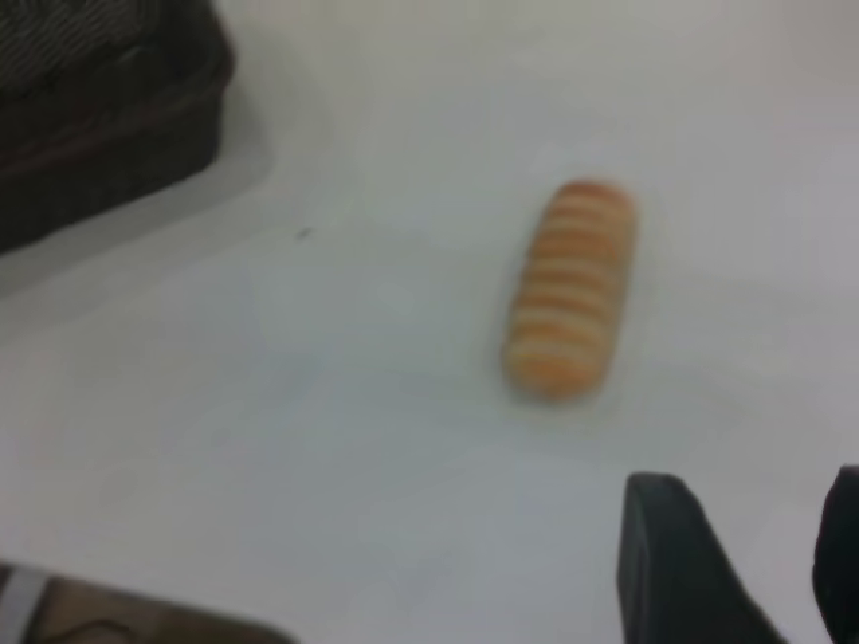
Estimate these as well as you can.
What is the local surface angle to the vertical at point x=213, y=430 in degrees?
90 degrees
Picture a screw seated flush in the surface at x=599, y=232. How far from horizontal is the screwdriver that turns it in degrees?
77 degrees
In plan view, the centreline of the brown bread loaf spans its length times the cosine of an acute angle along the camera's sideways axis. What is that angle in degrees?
74 degrees
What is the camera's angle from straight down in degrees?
30 degrees
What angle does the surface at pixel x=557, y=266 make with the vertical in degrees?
78 degrees
